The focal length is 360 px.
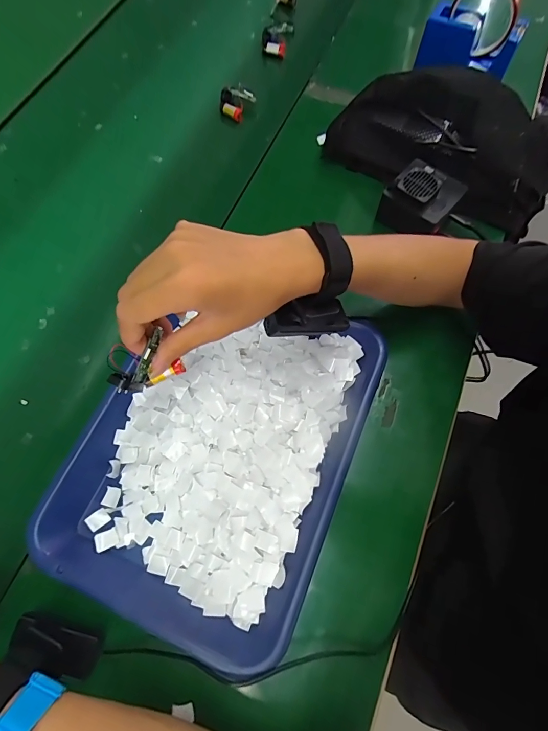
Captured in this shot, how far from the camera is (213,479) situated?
1.165 ft

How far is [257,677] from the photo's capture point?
0.915 feet

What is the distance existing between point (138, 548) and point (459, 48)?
77.8cm

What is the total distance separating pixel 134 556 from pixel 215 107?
0.625m

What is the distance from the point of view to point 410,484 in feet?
1.183

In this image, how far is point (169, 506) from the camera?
35.2 cm

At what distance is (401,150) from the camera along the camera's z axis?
18.60 inches

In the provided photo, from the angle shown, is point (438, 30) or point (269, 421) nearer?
point (269, 421)

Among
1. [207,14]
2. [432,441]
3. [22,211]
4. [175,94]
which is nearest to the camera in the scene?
[432,441]

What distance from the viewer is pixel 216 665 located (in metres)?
0.285

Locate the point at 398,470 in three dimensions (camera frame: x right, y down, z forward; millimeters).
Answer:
(126, 106, 366)

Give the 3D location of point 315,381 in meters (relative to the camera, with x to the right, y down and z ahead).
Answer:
(0.044, 0.017, 0.390)

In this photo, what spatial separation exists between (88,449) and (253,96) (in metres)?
0.555

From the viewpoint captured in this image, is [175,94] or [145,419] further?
[175,94]

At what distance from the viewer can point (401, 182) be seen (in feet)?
1.398

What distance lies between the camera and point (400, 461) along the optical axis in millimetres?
368

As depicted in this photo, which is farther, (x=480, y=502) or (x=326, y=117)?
(x=326, y=117)

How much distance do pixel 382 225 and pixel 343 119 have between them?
15.1 cm

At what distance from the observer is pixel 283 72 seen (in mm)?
609

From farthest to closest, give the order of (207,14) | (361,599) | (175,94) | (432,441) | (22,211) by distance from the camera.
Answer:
(207,14), (175,94), (22,211), (432,441), (361,599)

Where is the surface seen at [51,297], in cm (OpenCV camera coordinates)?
(-27.7, -8.5, 45.1)

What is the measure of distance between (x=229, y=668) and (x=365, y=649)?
0.377 ft

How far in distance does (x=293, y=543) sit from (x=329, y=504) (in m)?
0.049
